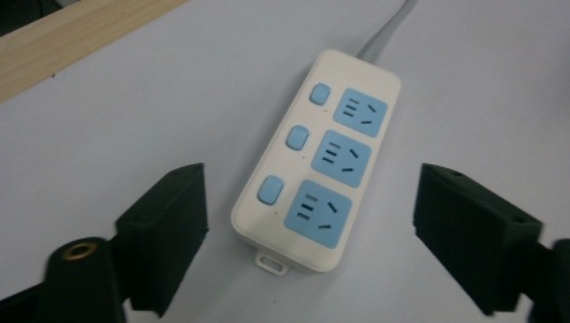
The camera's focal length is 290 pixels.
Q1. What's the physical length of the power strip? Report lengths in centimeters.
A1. It comes to about 17.3 cm.

